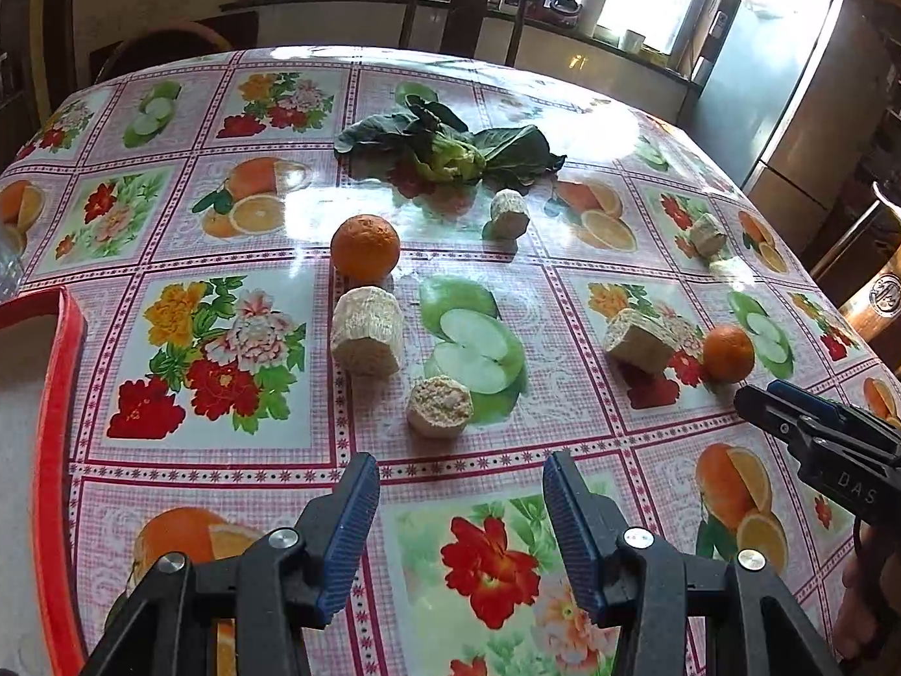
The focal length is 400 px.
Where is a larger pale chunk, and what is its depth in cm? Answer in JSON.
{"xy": [366, 344], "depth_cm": 14.9}
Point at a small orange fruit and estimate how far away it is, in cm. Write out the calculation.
Position in the image: (366, 244)
Opposite edges: (350, 277), (381, 217)
Apparent size = √((381 − 350)² + (277 − 217)²) = 68 px
Physical size ≈ 3.3 cm
Depth = focal length × physical size / apparent size = 400 × 3.3 / 68 = 19.4 cm
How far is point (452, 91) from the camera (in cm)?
32.6
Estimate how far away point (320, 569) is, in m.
0.069
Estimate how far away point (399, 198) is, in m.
0.247
